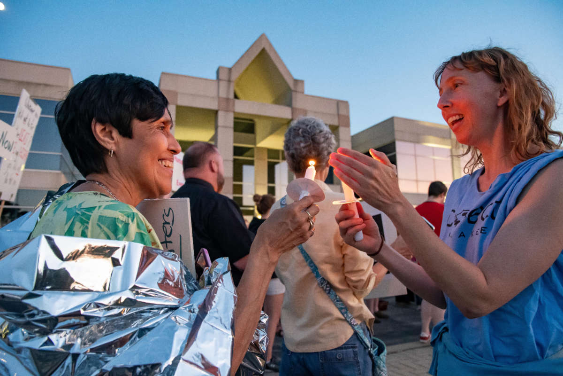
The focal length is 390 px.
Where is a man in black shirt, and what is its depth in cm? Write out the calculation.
Location: (214, 208)
Opposite edges: (191, 145), (237, 284)
Span in pixels = sqrt((237 - 191)**2 + (284 - 145)**2) = 146 px
True span ~ 69.8 cm
Distance = focal length * true span / span in pixels = 390 * 69.8 / 146 = 186.5 cm
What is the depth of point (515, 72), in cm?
108.1
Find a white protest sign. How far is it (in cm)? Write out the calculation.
Location: (390, 237)
Opposite edges: (379, 210), (389, 296)
Span in pixels = sqrt((389 - 379)**2 + (296 - 210)**2) = 87 px
True span ~ 45.3 cm
Distance = focal length * true span / span in pixels = 390 * 45.3 / 87 = 203.1 cm
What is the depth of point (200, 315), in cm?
79.3
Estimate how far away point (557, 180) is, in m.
0.913
